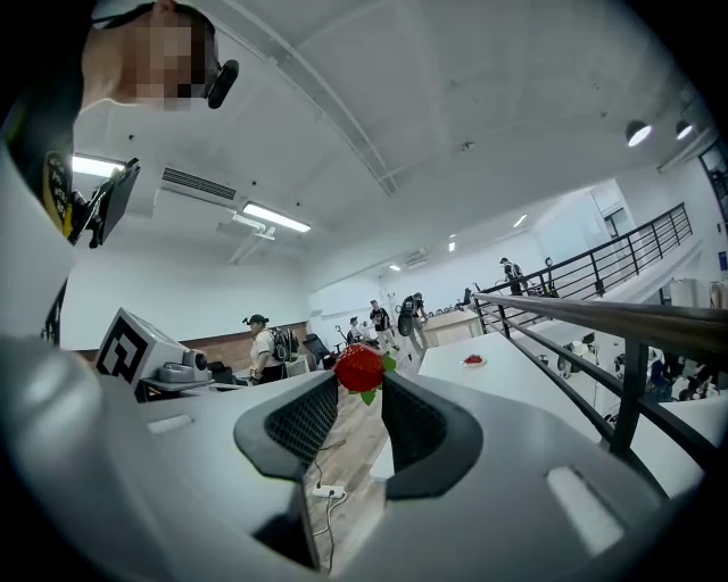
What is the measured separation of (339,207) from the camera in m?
3.313

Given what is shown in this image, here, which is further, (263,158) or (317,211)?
(317,211)

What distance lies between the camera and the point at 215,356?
2.187 metres

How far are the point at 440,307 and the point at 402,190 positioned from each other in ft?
19.144

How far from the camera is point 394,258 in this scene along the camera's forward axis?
3369 mm

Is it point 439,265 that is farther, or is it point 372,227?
point 439,265

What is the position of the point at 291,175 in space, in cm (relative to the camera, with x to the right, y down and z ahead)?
(-106.9, -168.2, 217.0)

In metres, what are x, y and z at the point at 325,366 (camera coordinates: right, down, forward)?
(-0.752, 1.546, 3.189)

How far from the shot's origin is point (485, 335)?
1142 mm

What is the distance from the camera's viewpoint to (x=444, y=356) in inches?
43.26

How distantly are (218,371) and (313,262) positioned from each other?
3.115 meters

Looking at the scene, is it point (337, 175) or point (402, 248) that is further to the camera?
point (402, 248)

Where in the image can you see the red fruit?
[360, 366]

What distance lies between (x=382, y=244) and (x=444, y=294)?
5.231 meters

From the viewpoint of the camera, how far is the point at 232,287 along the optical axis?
109.08 inches

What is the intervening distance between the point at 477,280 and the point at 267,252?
774.0 cm

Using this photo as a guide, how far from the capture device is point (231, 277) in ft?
9.160

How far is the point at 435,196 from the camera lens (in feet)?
9.457
